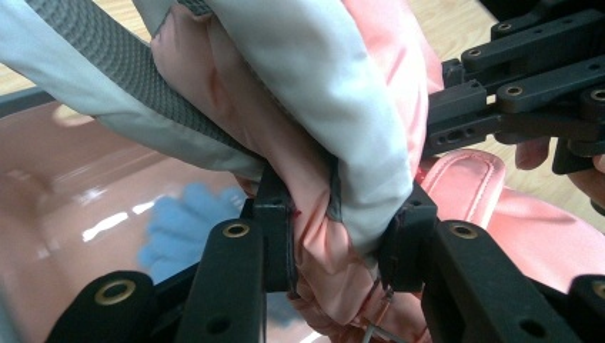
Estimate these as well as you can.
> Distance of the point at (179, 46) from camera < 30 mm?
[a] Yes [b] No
[b]
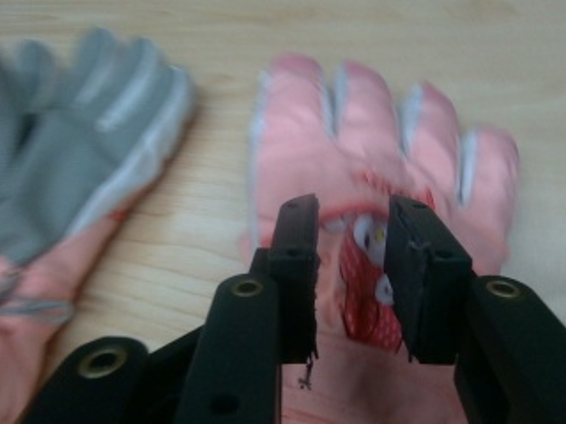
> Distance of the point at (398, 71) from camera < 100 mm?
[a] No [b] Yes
[a]
